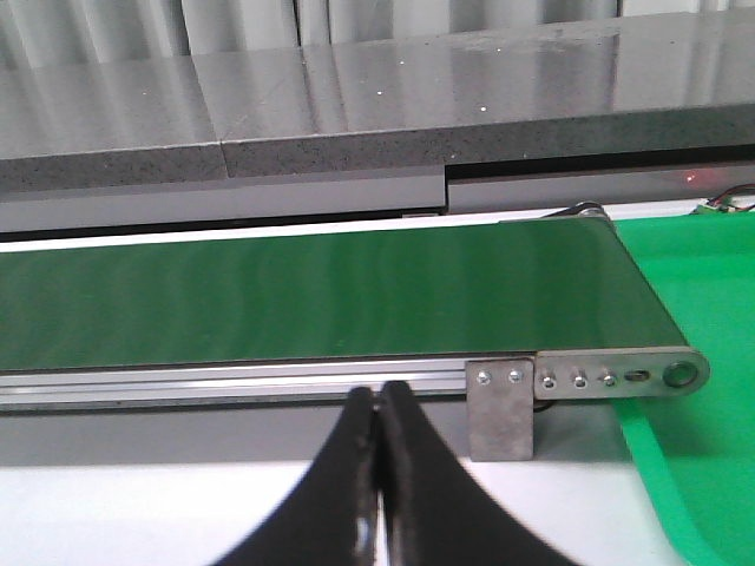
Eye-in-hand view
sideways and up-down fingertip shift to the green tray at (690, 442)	right: 0.172 meters and down: 0.131 meters
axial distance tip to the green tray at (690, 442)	0.166 meters
